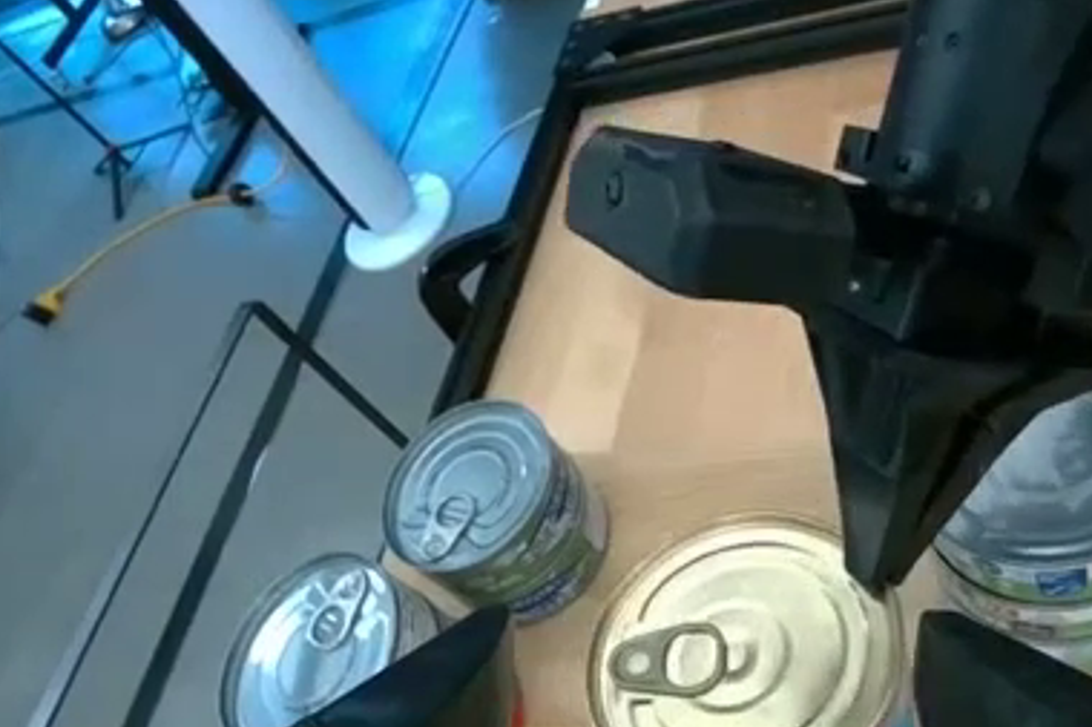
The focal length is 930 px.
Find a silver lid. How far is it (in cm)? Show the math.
Position in the image: (472, 478)
Opposite edges: (400, 554), (536, 418)
Span in pixels = √((536 − 400)² + (554 − 418)²) = 192 px
Real span ≈ 8.4 cm
Distance = focal length × real span ÷ span in pixels = 930 × 8.4 ÷ 192 = 40.7 cm
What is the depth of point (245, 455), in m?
2.03
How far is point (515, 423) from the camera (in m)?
0.41
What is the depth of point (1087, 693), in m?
0.08
